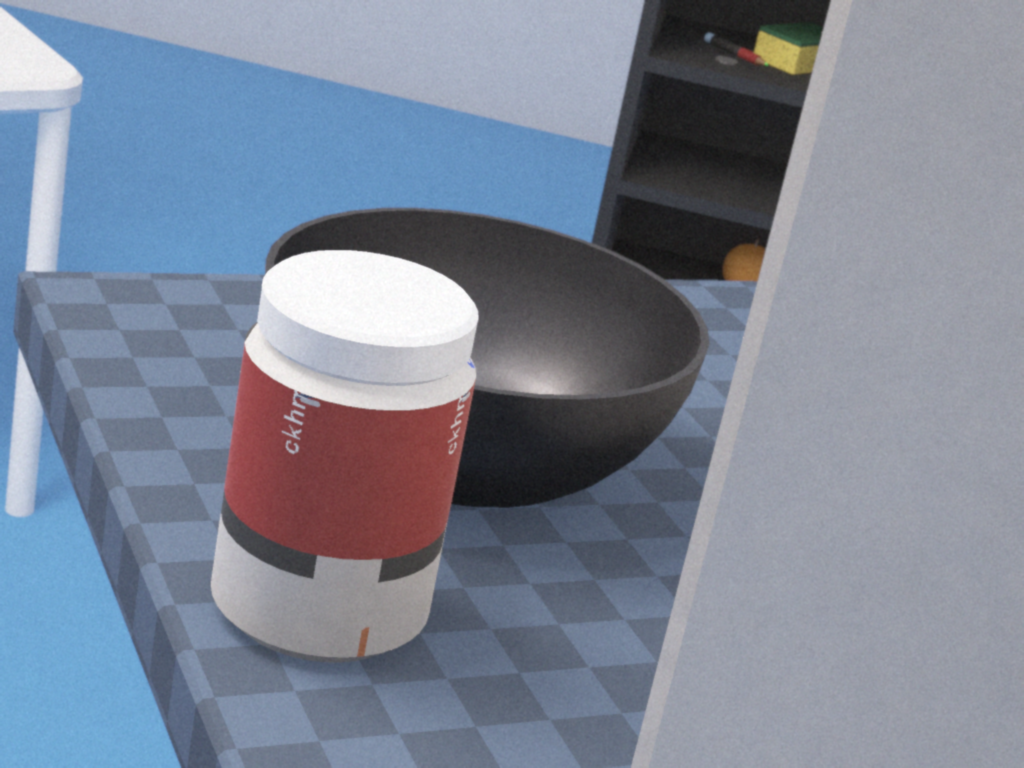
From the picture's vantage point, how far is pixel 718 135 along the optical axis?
7.969ft

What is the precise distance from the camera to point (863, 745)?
0.325m

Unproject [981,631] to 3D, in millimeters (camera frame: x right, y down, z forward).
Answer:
(75, 40, 312)

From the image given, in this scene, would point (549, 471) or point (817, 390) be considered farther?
point (549, 471)

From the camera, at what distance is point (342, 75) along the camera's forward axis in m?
3.433

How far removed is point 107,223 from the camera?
2669mm

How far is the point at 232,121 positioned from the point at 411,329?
2.684m

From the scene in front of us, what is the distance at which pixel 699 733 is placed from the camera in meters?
0.333

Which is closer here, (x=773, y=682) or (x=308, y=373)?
(x=773, y=682)

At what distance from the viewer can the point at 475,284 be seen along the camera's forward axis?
2.438 ft

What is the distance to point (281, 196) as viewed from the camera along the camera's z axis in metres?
2.885

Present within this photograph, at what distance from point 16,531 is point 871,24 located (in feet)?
5.717

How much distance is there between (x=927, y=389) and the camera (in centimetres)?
29.9

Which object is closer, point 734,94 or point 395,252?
point 395,252

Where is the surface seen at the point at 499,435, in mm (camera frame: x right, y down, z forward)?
(-4, 16, 610)

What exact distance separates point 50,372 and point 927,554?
0.475m

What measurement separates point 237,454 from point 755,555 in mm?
263
